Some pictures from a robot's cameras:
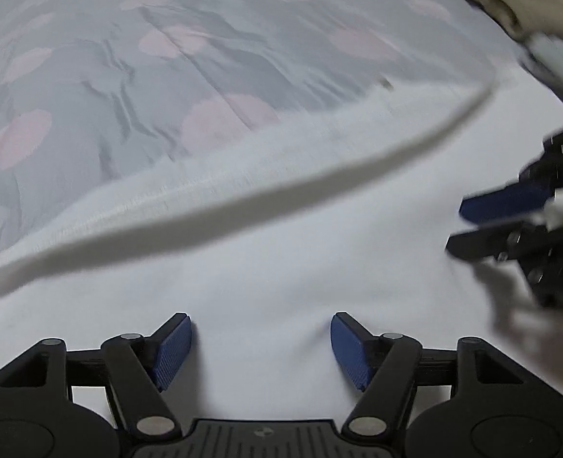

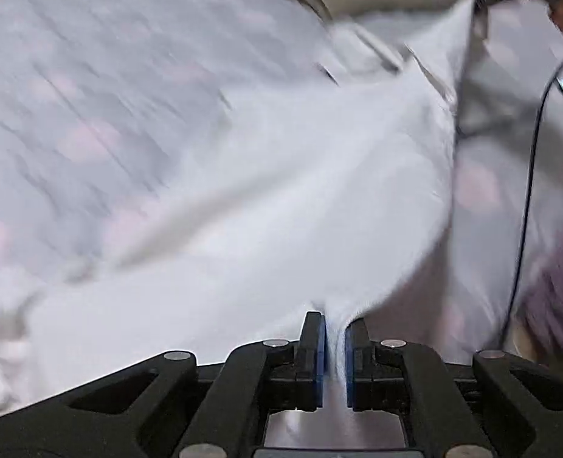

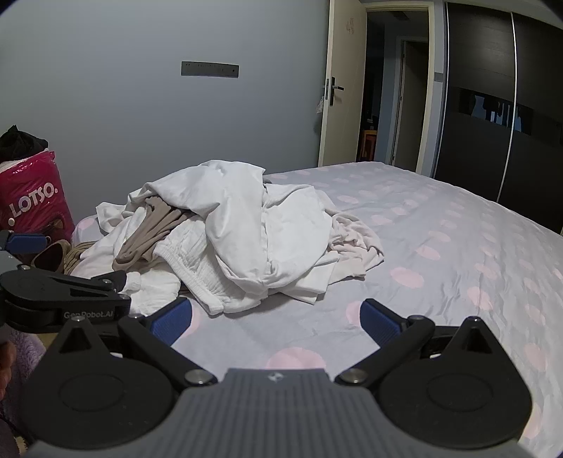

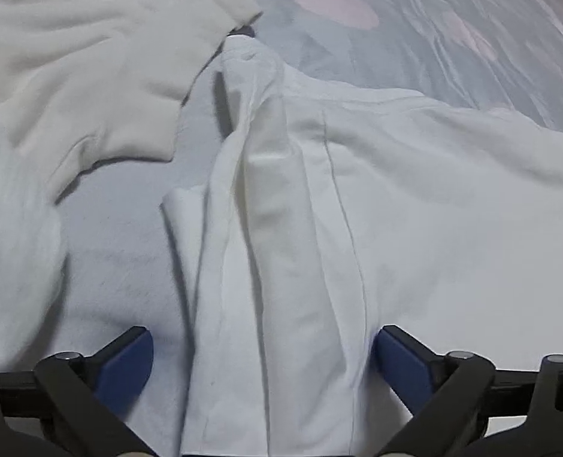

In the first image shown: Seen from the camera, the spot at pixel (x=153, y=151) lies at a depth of 8.7 inches.
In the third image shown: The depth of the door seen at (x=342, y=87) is 79.4 inches.
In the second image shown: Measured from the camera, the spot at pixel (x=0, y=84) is 22.8 inches away.
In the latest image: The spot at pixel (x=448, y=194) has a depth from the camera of 8.4 inches.
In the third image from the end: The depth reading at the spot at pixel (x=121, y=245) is 16.2 inches.
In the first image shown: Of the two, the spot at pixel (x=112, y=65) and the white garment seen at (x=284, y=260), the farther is the spot at pixel (x=112, y=65).
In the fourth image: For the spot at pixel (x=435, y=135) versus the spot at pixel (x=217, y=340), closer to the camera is the spot at pixel (x=217, y=340).
